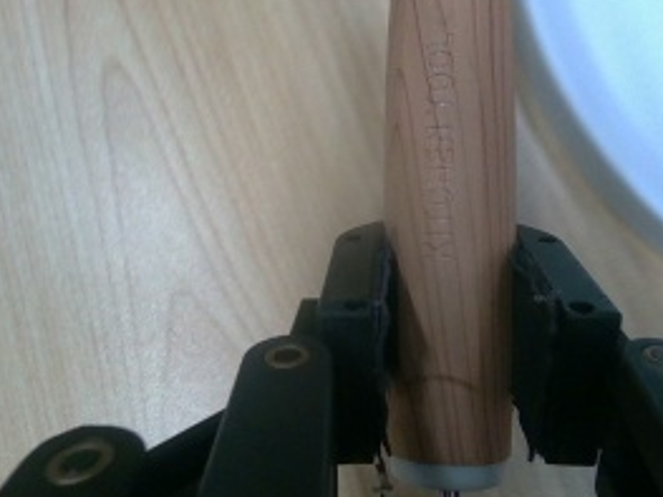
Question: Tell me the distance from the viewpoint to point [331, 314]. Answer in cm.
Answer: 7.5 cm.

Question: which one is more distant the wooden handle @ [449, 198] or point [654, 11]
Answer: Point [654, 11].

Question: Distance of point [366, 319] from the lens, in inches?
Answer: 2.9 in.

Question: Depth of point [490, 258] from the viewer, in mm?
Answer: 91 mm.

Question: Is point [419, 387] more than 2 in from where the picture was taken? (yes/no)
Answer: Yes.

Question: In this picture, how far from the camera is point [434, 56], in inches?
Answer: 3.6 in.

